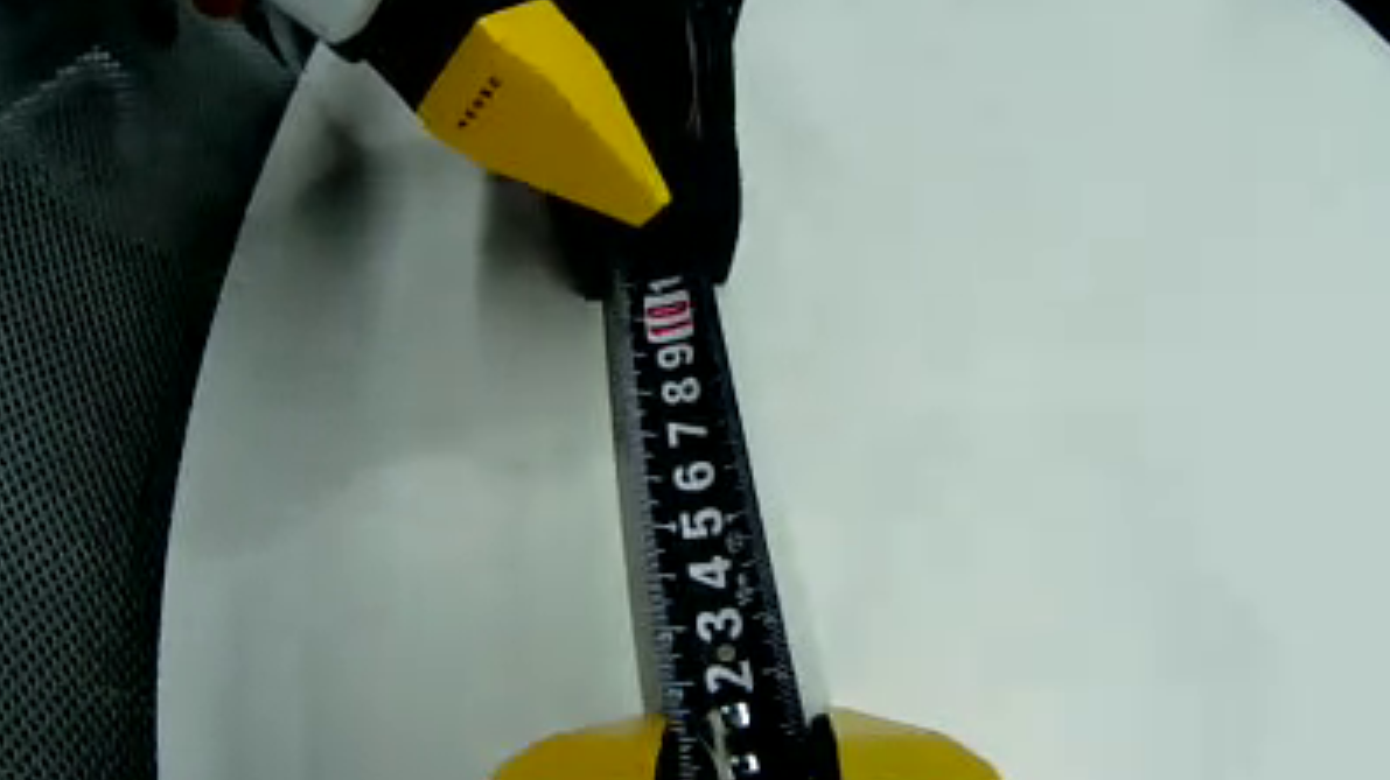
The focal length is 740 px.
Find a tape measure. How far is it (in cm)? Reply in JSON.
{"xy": [709, 603], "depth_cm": 12.3}
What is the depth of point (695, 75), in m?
0.144
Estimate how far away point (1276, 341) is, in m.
0.166
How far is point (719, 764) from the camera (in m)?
0.104
